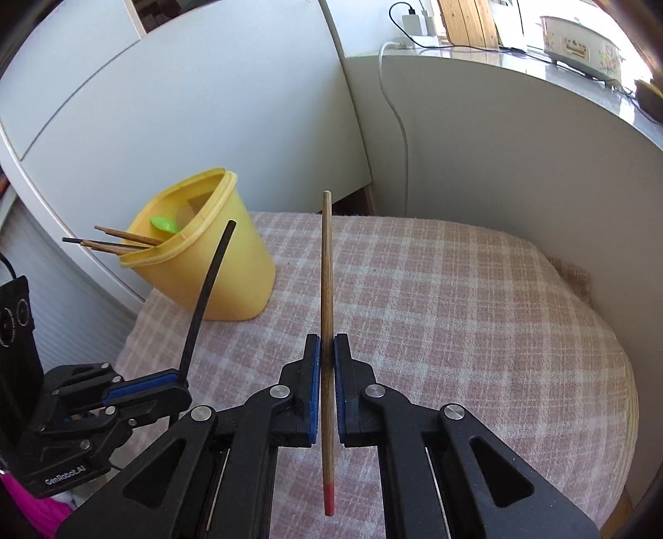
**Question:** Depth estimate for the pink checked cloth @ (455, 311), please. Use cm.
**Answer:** approximately 21.9 centimeters

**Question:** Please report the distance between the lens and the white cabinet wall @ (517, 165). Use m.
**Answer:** approximately 0.222 meters

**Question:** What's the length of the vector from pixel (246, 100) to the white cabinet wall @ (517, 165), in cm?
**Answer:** approximately 42.5 centimeters

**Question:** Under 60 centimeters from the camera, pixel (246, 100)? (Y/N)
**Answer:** Y

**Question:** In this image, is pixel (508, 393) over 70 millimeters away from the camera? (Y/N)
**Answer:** Y

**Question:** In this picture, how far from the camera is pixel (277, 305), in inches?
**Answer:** approximately 11.1 inches

